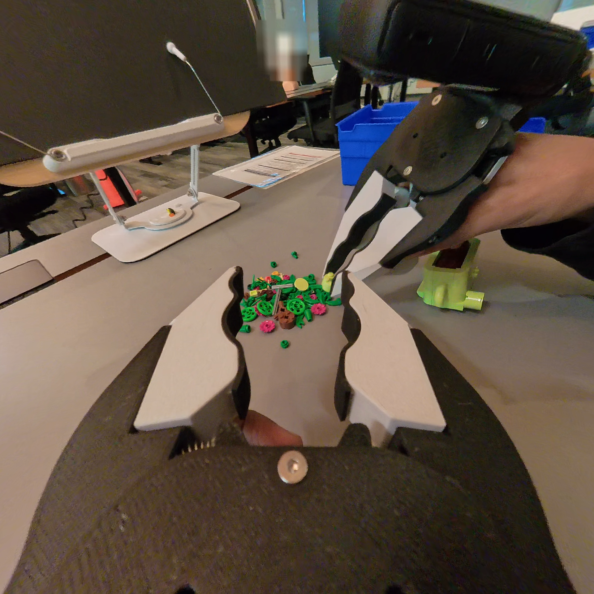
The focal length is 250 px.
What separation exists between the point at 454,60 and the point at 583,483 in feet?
0.74

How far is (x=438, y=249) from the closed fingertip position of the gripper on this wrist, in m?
0.11

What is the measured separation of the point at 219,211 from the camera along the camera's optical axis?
1.484 feet

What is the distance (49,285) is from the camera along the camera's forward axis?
1.133 ft

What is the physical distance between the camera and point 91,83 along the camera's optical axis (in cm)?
27.6

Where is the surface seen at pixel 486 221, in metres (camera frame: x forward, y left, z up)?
(0.166, -0.126, 0.050)

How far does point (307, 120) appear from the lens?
1998 millimetres

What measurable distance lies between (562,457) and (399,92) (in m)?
5.19

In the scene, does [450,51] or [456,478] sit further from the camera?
[450,51]

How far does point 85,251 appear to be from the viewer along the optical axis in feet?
1.31

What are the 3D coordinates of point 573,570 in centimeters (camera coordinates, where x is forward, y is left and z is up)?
(11.7, -12.9, -12.8)

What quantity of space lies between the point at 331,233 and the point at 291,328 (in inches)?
7.17

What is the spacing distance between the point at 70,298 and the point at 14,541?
0.816 ft

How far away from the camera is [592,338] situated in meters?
0.20

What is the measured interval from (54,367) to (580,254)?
1.458 ft

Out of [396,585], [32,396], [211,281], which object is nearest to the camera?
[396,585]

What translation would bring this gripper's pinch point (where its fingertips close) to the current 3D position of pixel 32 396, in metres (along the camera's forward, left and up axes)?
(0.062, 0.228, -0.100)

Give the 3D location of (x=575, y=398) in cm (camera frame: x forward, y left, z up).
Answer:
(17.0, -19.0, -6.9)

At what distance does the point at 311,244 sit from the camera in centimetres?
34.8

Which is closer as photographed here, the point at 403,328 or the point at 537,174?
the point at 403,328

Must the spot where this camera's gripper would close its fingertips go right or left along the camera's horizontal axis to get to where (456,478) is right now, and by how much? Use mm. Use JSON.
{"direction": "right", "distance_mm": 33}

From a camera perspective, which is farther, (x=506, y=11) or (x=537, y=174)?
(x=537, y=174)

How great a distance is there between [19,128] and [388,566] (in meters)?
0.42

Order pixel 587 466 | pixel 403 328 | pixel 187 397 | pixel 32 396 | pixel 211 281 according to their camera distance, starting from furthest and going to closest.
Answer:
pixel 211 281, pixel 32 396, pixel 587 466, pixel 403 328, pixel 187 397

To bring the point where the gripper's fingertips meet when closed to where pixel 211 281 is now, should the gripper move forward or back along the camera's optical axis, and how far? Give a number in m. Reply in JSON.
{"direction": "forward", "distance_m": 0.158}

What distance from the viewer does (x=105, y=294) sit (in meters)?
0.31

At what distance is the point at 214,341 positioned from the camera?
8.6 cm
